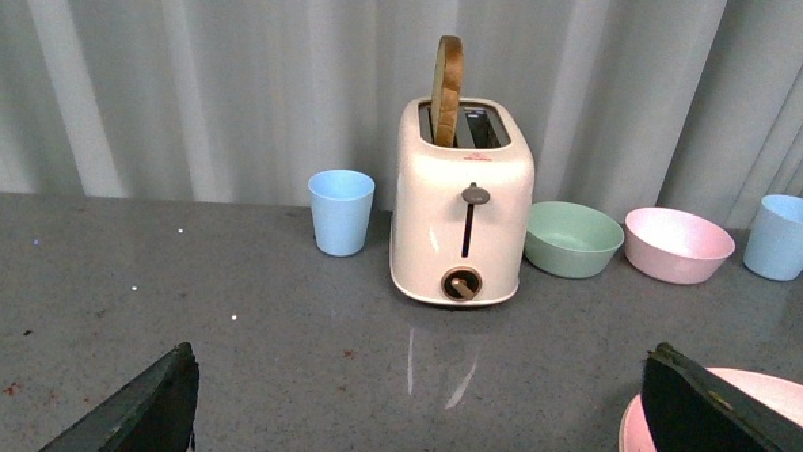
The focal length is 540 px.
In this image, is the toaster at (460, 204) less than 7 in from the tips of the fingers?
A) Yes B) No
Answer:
B
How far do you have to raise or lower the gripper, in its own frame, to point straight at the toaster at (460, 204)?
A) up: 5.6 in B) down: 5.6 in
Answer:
B
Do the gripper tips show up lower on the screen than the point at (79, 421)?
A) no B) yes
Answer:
A
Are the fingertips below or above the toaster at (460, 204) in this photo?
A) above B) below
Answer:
B
